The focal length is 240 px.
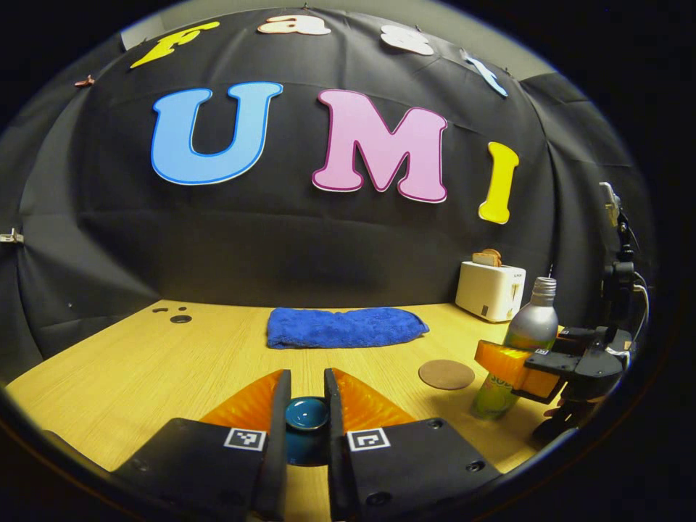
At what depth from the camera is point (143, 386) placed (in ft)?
0.522

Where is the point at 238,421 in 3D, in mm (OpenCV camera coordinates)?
(-41, 76, 64)

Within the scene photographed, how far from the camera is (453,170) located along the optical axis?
563 mm

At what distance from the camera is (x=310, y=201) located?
1.634 feet

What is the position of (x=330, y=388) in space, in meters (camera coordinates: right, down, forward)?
(-0.007, 0.078, 0.106)

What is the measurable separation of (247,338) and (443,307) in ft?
1.909

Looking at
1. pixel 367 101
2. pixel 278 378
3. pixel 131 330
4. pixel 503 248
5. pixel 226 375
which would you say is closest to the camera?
pixel 278 378

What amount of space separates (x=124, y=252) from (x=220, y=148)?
1.298 feet

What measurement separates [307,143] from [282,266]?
0.337 metres

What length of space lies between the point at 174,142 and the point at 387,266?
63.7 centimetres

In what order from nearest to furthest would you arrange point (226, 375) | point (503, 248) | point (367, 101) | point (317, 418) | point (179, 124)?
point (317, 418) < point (226, 375) < point (179, 124) < point (367, 101) < point (503, 248)

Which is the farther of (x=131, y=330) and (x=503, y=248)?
(x=503, y=248)

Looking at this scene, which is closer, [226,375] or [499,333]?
[226,375]

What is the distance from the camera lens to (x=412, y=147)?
0.515 metres

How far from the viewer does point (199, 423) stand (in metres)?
0.051

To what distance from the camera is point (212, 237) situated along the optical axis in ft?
1.508

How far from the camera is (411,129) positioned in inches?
19.68

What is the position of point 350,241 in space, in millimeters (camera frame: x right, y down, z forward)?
(7, -52, 551)

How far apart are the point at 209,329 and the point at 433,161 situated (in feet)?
2.354

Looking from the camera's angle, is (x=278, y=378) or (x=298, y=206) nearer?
(x=278, y=378)

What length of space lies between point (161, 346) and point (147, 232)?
1.075 feet

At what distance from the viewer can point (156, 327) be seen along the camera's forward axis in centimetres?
33.5

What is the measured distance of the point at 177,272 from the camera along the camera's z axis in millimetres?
460
